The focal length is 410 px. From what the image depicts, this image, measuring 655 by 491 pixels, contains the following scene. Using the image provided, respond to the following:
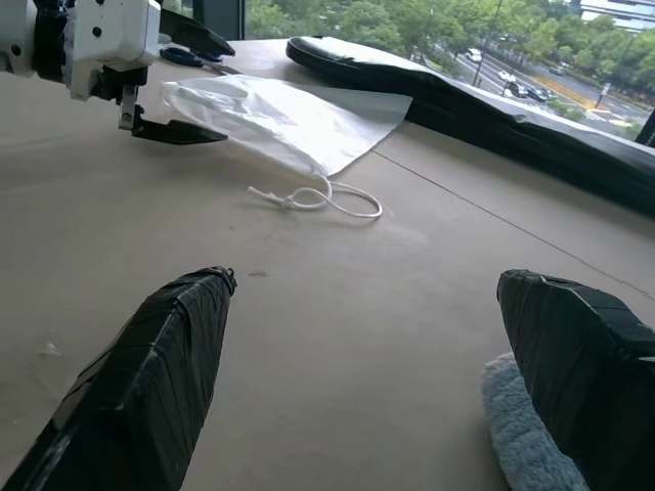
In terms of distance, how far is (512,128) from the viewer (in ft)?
1.418

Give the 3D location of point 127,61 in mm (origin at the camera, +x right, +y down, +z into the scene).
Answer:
(-121, -114, 249)

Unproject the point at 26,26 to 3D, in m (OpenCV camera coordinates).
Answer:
(-0.181, -0.133, 0.244)

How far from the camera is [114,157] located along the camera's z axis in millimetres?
312

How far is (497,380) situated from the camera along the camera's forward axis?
0.165 meters

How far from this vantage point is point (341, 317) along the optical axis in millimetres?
220

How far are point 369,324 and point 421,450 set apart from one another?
0.070m

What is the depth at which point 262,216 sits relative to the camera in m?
0.286

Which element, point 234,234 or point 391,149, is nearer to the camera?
point 234,234

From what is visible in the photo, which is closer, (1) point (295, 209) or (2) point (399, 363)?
(2) point (399, 363)

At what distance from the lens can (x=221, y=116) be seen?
346 mm

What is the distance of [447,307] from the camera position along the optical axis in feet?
0.787

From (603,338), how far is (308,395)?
5.36 inches

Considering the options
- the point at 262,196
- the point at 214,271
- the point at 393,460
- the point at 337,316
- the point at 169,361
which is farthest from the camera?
the point at 262,196

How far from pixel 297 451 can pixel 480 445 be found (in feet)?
0.255

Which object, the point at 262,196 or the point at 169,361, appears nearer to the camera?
the point at 169,361

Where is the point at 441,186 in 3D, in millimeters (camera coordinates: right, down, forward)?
(110, -54, 374)

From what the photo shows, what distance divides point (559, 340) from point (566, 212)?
35.2cm

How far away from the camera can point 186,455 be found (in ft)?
0.230

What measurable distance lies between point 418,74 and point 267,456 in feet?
1.450

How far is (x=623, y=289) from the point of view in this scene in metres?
0.284

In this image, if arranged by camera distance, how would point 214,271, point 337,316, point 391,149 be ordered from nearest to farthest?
point 214,271, point 337,316, point 391,149

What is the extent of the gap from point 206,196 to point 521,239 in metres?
0.244
